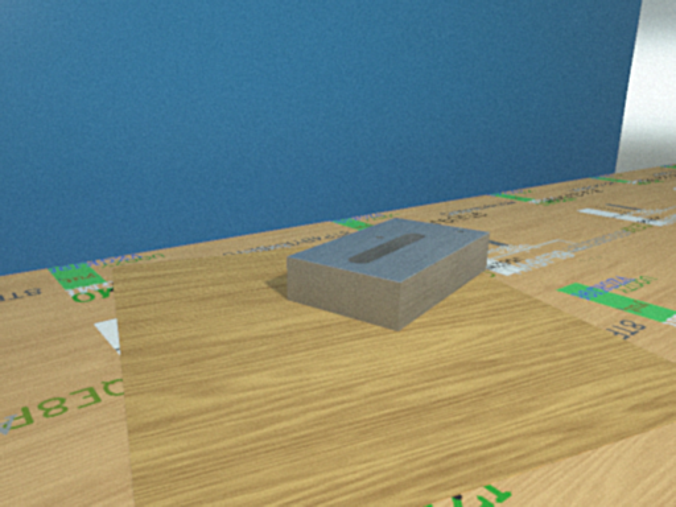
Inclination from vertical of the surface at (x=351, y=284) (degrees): 0
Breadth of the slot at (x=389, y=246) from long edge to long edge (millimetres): 17
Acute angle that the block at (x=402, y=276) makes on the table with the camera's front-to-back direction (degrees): 35
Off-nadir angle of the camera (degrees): 73
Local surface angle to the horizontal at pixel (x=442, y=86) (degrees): 90
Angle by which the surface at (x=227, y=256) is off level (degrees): 1
